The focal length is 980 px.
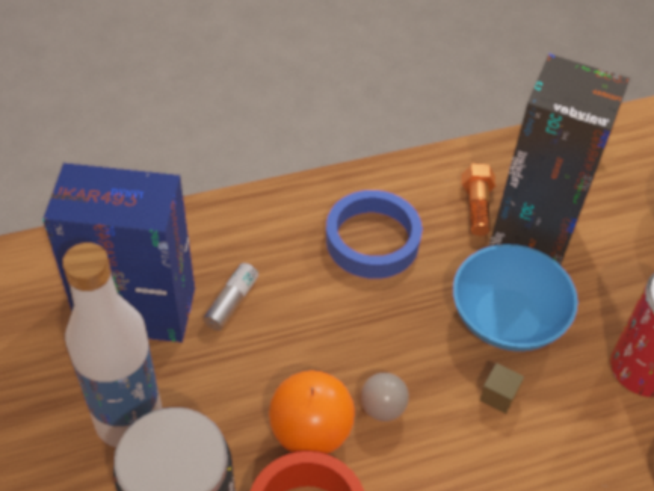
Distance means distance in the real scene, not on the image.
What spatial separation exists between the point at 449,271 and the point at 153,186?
0.321 meters

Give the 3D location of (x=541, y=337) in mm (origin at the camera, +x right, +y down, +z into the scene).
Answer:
(203, 87, 919)

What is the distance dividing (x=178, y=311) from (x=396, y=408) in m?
0.213

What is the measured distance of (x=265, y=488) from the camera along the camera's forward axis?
782mm

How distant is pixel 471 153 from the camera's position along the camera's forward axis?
107.9 cm

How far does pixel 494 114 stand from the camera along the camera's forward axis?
2082mm

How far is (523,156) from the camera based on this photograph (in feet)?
2.895

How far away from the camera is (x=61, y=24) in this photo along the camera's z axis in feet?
7.247

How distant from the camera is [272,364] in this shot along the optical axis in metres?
0.905

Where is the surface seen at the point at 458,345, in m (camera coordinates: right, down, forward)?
(0.125, 0.095, 0.925)

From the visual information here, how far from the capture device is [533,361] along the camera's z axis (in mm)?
916

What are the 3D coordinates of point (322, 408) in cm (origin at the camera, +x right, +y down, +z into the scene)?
(-0.4, 13.5, 80.5)

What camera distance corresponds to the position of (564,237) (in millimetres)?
938

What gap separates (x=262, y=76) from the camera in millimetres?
2129
